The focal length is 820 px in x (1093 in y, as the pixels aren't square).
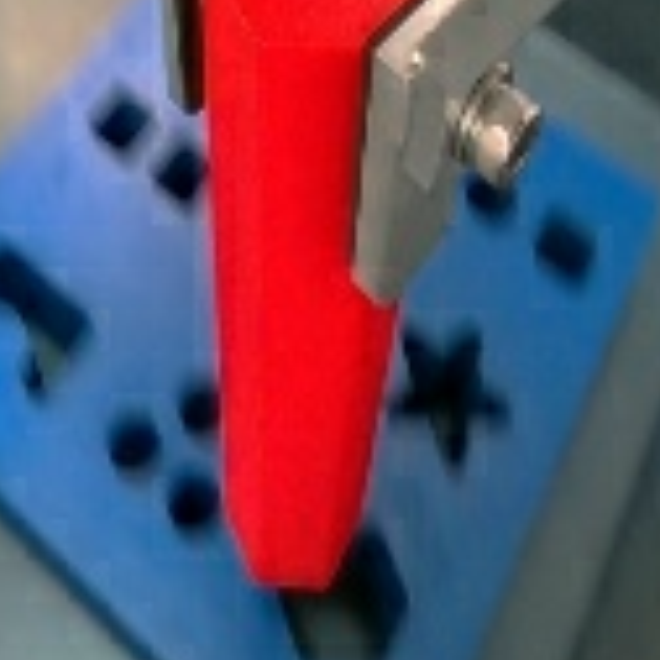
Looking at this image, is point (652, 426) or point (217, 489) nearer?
point (217, 489)

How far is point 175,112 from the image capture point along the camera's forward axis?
1.106 ft

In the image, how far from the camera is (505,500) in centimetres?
28.8

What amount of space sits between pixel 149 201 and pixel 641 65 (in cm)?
26.0

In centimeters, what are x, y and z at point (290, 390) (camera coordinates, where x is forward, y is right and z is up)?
(17.2, -0.9, -0.9)

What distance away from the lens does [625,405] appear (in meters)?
0.363

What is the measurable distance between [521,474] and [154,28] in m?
0.207

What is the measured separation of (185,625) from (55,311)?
114mm

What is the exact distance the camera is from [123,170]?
0.324m

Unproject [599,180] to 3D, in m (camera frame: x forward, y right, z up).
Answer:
(0.347, 0.111, 0.047)

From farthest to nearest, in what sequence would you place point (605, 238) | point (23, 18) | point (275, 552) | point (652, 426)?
point (23, 18) → point (652, 426) → point (605, 238) → point (275, 552)

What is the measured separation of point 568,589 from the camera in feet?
1.082

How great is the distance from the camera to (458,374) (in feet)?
1.033

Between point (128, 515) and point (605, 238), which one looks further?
point (605, 238)

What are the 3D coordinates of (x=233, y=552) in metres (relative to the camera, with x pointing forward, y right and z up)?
(0.271, -0.033, -0.055)

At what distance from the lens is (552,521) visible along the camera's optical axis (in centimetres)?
34.0

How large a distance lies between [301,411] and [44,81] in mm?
284

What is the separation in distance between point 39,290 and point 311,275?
198 mm

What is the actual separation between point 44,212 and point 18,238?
0.013 meters

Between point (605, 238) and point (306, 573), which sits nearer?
point (306, 573)

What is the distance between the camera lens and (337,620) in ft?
1.025

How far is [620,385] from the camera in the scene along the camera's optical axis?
367 mm

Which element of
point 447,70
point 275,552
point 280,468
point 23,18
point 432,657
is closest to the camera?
point 447,70
